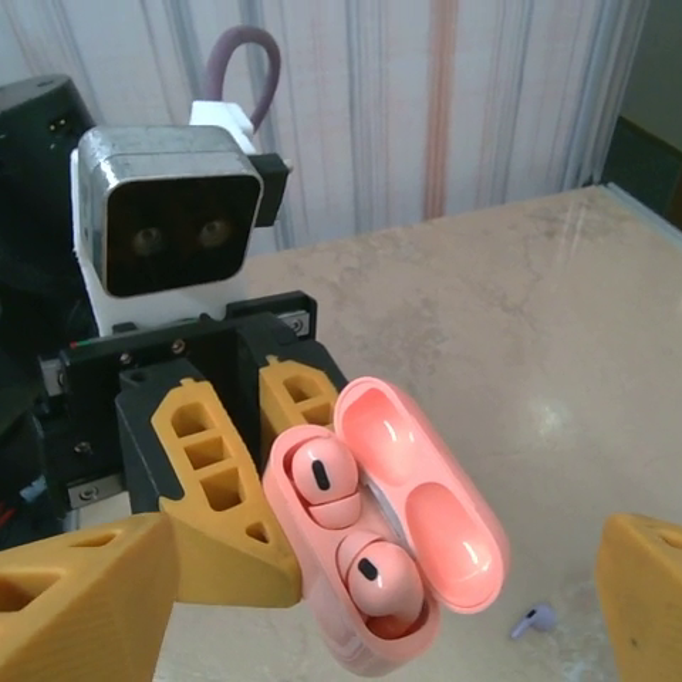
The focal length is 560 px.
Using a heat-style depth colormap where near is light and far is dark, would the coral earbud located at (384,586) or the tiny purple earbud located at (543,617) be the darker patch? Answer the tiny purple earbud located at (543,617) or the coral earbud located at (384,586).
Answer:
the tiny purple earbud
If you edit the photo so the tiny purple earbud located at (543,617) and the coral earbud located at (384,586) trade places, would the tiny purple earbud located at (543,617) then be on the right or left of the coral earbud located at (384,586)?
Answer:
left
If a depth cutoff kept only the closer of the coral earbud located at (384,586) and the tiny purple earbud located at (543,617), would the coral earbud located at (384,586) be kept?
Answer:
yes
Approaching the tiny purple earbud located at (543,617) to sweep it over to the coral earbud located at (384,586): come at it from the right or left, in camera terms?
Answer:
right
